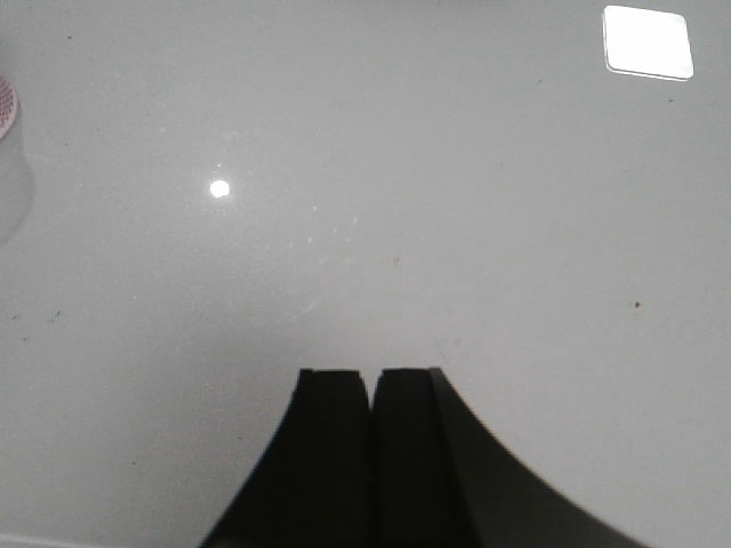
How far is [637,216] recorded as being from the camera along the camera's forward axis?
0.378 metres

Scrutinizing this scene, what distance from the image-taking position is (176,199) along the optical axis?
0.364 metres

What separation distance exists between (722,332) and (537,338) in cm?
11.5

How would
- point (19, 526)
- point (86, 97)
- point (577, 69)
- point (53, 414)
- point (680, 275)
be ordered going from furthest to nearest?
point (577, 69)
point (86, 97)
point (680, 275)
point (53, 414)
point (19, 526)

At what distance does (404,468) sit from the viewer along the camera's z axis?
0.085 metres

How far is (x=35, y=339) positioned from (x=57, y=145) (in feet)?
0.439

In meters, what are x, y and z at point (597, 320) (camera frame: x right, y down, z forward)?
(0.144, 0.036, 0.345)

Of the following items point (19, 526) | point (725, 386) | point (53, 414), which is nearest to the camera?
point (19, 526)

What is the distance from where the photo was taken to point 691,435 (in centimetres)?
32.0

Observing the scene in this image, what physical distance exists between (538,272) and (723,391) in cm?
12.4

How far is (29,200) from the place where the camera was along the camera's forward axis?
358 millimetres

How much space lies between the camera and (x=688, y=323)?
34.8 cm

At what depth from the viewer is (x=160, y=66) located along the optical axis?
409mm

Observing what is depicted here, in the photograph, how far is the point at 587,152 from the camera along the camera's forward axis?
1.307ft

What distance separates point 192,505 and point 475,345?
0.581 feet

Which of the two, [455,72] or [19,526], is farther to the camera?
[455,72]

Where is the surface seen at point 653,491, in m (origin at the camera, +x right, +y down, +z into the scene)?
(0.157, 0.124, 0.306)

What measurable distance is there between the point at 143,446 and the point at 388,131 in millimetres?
252

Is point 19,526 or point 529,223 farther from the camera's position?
point 529,223

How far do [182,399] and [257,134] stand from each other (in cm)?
18.3

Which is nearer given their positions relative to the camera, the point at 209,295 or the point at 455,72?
the point at 209,295

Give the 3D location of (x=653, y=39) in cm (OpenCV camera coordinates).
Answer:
(23.1, -17.5, 44.9)

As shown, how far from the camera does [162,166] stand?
374 mm
